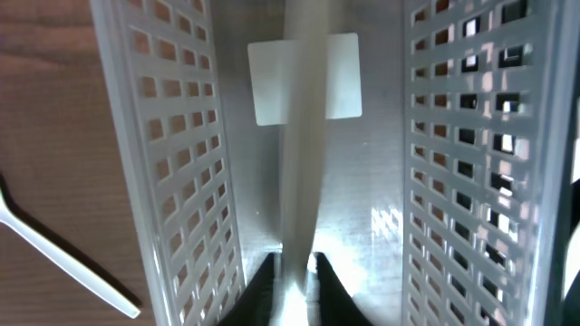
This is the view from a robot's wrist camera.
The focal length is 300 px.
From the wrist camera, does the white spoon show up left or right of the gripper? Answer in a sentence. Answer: Compared with the jaws, the white spoon is off to the left.
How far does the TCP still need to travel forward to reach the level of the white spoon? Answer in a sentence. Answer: In the gripper's forward direction, the gap from the tips to the white spoon measures 0.067 meters.
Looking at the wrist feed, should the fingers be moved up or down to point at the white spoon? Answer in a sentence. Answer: Judging by the wrist camera, the tool tip reaches alignment with the white spoon by moving down.
